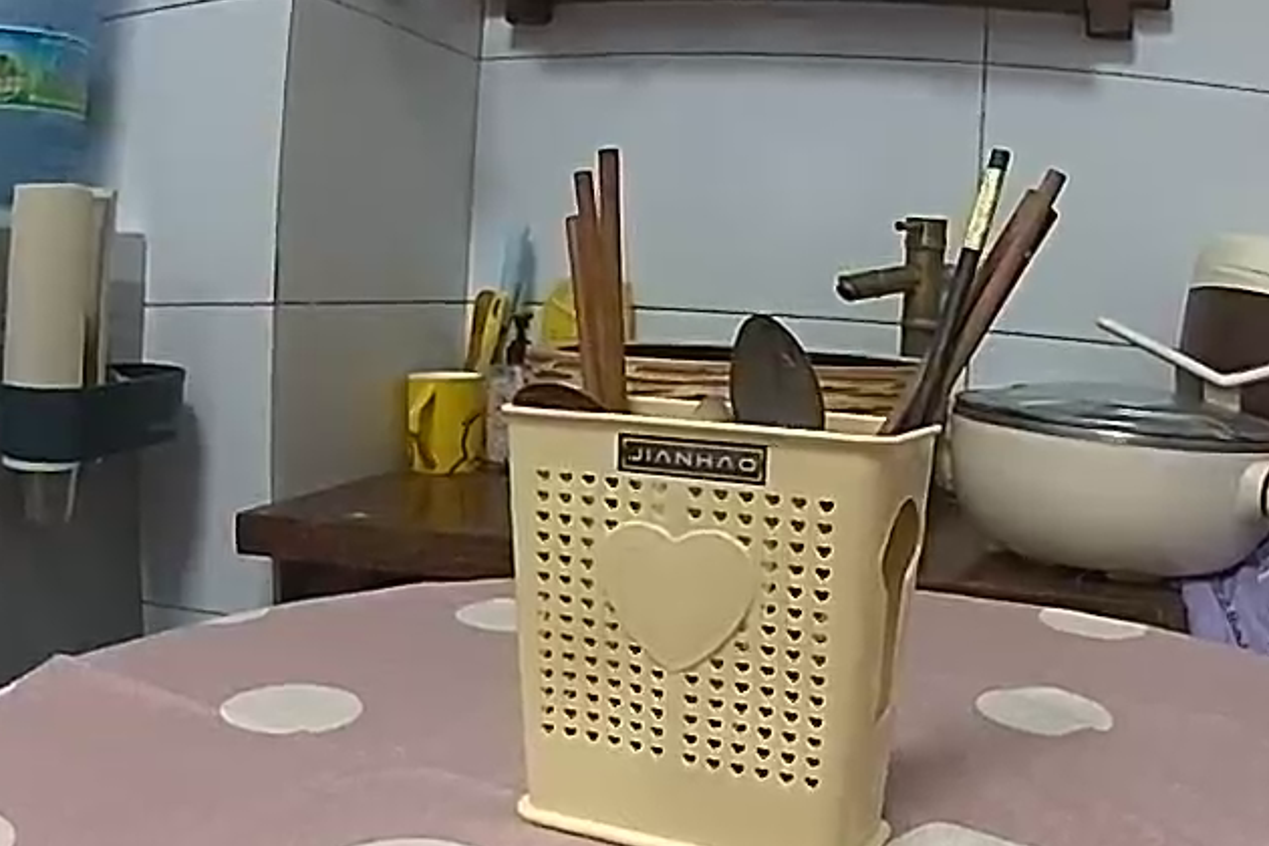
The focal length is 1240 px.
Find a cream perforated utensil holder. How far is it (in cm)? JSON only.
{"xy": [708, 581], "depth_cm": 40.4}
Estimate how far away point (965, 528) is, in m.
1.093
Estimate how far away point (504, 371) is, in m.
1.291
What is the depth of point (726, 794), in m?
0.422
